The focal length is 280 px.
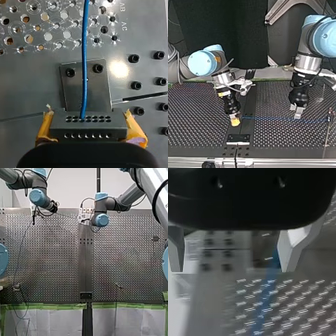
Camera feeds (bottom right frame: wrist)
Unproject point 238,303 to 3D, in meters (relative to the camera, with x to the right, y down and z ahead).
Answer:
(-0.016, 0.062, 0.343)

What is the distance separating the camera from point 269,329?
31.6 cm

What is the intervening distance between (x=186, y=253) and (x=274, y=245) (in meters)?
0.145

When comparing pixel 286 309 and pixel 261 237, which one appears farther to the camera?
pixel 261 237

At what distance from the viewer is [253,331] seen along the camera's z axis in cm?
31.2

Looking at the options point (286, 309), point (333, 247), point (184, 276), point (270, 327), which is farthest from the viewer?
point (333, 247)

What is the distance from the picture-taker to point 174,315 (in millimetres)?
1067

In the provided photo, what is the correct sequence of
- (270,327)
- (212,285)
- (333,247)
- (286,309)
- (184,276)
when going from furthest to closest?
(333,247)
(184,276)
(212,285)
(286,309)
(270,327)

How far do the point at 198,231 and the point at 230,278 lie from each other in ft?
0.477

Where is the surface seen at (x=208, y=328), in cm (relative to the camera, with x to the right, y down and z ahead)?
(-4.8, 8.5, 31.1)

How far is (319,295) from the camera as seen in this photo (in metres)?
0.362

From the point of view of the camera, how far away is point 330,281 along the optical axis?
0.383 metres

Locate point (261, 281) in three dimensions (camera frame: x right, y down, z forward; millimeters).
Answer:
(12, 39, 375)

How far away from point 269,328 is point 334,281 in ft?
0.386

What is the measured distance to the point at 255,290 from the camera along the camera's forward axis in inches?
14.29

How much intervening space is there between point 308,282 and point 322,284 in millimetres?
17

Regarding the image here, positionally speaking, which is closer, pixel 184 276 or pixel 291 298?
pixel 291 298

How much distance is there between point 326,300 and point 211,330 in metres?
0.145

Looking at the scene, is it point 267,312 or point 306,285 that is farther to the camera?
point 306,285

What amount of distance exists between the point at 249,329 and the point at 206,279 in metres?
0.094

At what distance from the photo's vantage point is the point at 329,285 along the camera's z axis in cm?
37.7

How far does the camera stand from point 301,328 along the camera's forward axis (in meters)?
0.322

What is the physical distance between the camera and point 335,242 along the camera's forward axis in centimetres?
45.1
